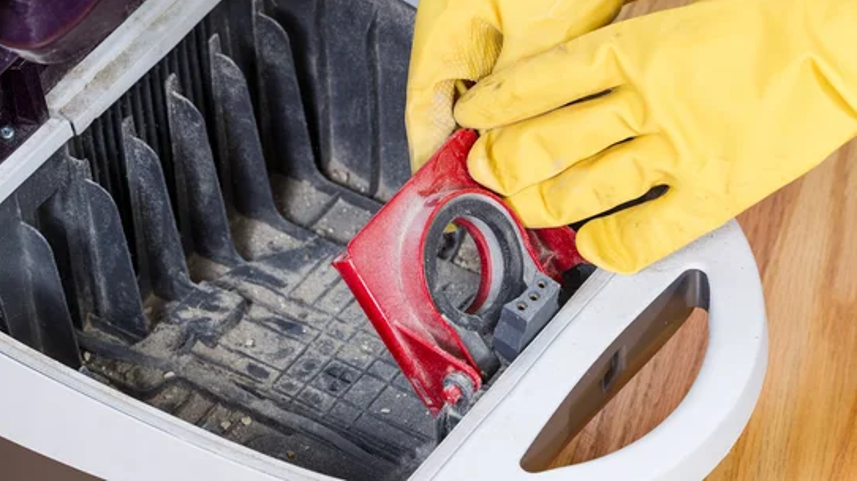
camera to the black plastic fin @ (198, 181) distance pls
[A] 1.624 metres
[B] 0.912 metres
B
